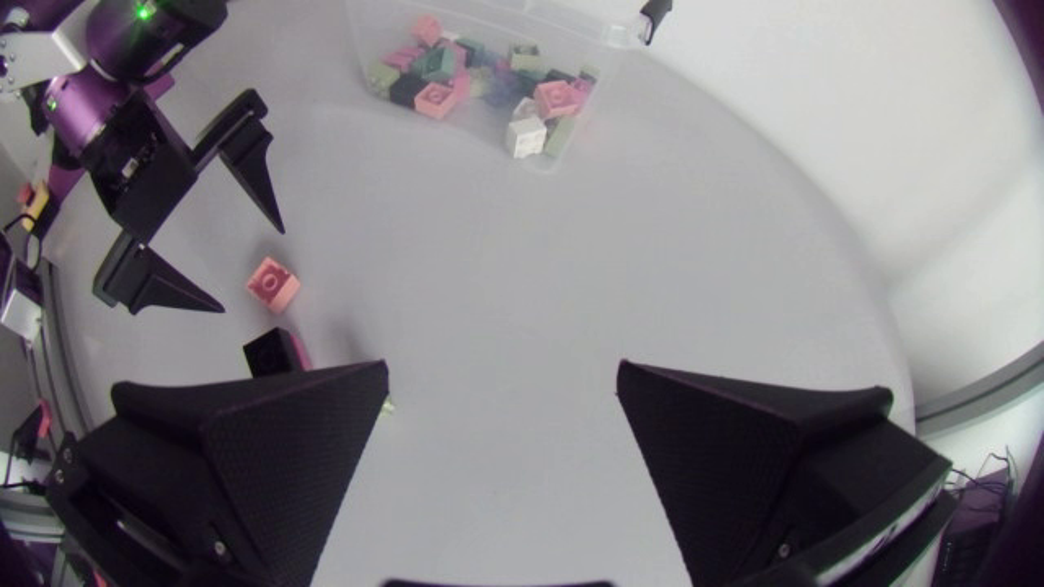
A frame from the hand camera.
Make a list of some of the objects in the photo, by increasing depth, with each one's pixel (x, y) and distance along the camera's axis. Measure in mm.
1. green toy brick: [522, 56]; 238 mm
2. pink toy brick: [273, 284]; 244 mm
3. clear plastic bin: [490, 52]; 249 mm
4. pink toy brick: [426, 30]; 250 mm
5. green toy brick: [473, 49]; 252 mm
6. pink toy brick: [555, 98]; 266 mm
7. green toy brick: [482, 79]; 281 mm
8. green toy brick: [437, 66]; 287 mm
9. white toy brick: [527, 108]; 292 mm
10. pink toy brick: [405, 57]; 292 mm
11. pink toy brick: [460, 83]; 298 mm
12. green toy brick: [561, 129]; 303 mm
13. white toy brick: [527, 136]; 322 mm
14. pink toy brick: [436, 100]; 332 mm
15. green toy brick: [380, 77]; 333 mm

